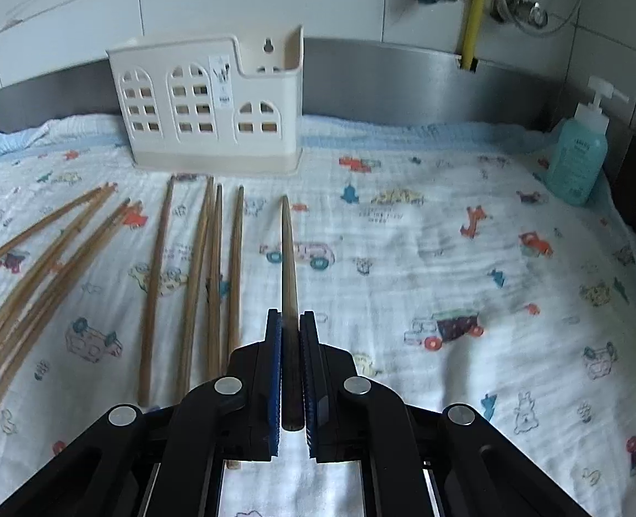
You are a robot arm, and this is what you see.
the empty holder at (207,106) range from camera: 0.273 meters
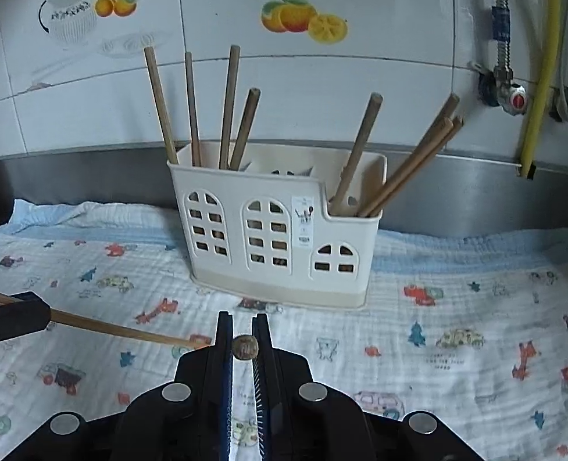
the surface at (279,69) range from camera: 0.399 meters
